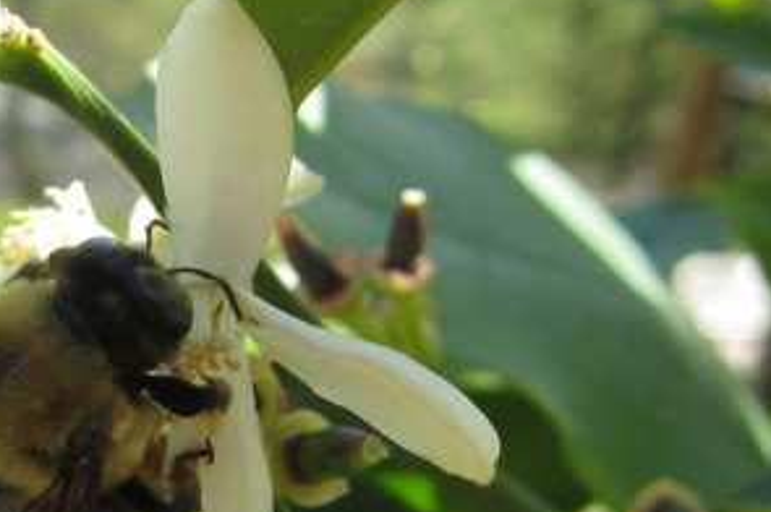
how far away is the green leaf at (542,293) from the camera in this shot
Roughly is fine. Reply in plain English.
Measured from the camera, the green leaf at (542,293) is 15 centimeters away.

How long would a straight line from the bee at (1,474) to the green leaf at (542,293) be? Roughly is fine. Reply in plain English.
The distance of the bee at (1,474) from the green leaf at (542,293) is about 5 centimeters.

Figure out whether the spot at (442,212) or the white flower at (226,246) is nearer the camera. Reply in plain English.
Of the white flower at (226,246) and the spot at (442,212), the shallower in depth is the white flower at (226,246).

Could you estimate how far the bee at (1,474) is from the camera? Roughly is fine. Reply in plain English.
The camera is separated from the bee at (1,474) by 10 centimeters.

Report the depth value at the spot at (176,95). Roughly is fine. Reply in plain English.
The estimated depth of the spot at (176,95) from the camera is 10 centimeters.

Tell me the distance between the spot at (442,212) and the white flower at (226,246). Roughly is fine. Reply in plain English.
A string stretched from the spot at (442,212) to the white flower at (226,246) would measure 5 centimeters.

